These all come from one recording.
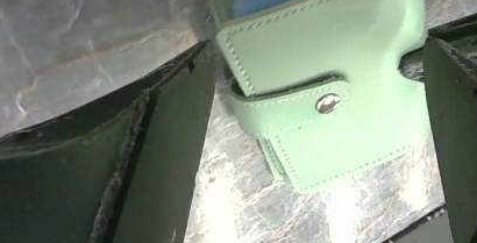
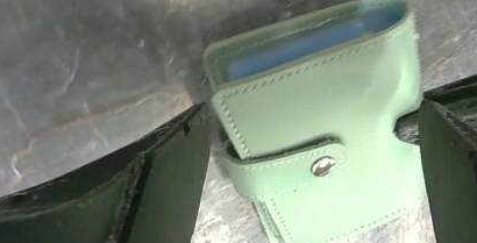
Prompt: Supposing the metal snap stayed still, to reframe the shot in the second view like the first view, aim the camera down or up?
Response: down

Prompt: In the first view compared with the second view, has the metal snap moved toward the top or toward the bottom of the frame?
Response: toward the top

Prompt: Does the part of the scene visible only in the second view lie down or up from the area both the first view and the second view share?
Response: up

